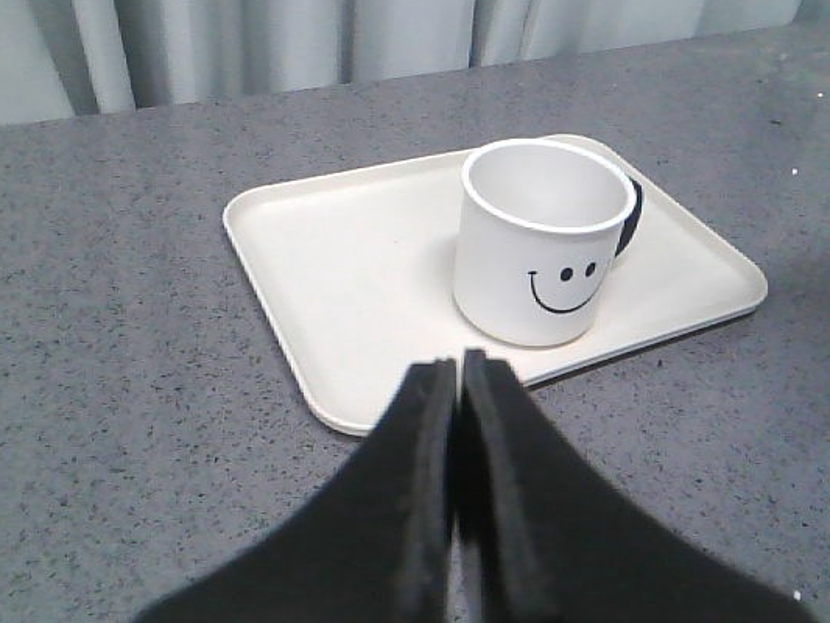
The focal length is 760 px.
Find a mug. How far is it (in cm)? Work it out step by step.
Location: (552, 212)
Edge pixels: (540, 344), (555, 143)
Size in pixels = √((555 − 540)² + (344 − 143)²) = 202 px
Real size ≈ 11.6 cm
Distance = focal length × real size / size in pixels = 760 × 11.6 / 202 = 43.6 cm
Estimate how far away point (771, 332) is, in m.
0.47
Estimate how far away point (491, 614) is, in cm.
7.7
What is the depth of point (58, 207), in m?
0.49
